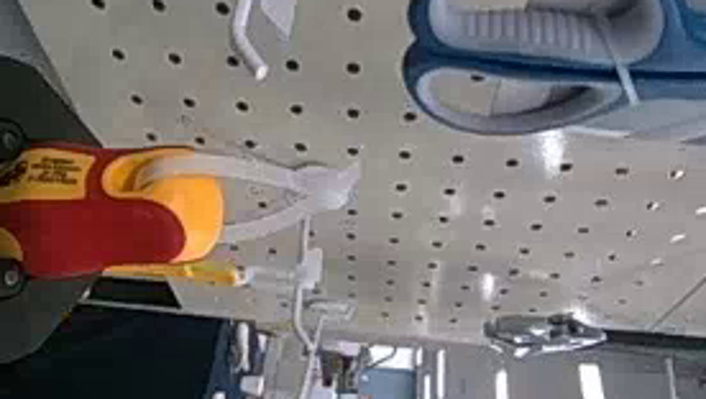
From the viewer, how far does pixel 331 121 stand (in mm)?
291

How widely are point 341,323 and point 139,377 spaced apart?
1227mm

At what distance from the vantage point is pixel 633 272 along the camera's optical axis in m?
0.380

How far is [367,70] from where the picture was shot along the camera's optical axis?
0.860 ft

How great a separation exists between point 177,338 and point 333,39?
152.1 cm

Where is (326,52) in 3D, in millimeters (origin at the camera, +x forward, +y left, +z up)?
(256, 13, 67)

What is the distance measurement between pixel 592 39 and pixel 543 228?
0.227m

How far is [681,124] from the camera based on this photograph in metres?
0.167

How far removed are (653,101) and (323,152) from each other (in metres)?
0.184

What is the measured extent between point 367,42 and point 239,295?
0.929ft

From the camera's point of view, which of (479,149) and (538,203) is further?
(538,203)

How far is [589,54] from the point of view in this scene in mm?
138

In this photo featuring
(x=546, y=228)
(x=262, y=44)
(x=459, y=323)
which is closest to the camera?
(x=262, y=44)

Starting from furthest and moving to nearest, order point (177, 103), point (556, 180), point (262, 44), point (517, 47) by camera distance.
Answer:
point (556, 180), point (177, 103), point (262, 44), point (517, 47)

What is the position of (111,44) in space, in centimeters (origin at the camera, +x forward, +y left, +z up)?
(26.3, 11.6, 7.4)

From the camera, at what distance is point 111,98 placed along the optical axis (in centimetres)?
29.2

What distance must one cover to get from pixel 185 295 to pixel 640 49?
42.0 cm

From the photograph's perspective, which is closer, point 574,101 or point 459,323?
point 574,101

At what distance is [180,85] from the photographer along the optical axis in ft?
0.918

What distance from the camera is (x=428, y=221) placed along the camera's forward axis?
354mm

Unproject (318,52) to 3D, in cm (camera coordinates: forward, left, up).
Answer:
(25.6, 1.6, 6.7)

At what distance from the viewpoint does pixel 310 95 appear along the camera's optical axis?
278mm

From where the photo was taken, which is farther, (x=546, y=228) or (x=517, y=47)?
(x=546, y=228)
